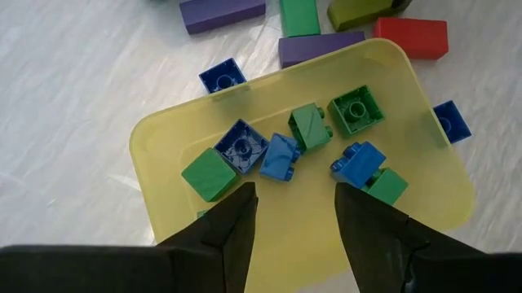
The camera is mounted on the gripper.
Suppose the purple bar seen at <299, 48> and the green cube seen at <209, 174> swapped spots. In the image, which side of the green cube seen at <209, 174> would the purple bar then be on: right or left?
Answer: left
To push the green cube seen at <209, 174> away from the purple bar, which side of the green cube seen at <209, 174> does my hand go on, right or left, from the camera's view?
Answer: right
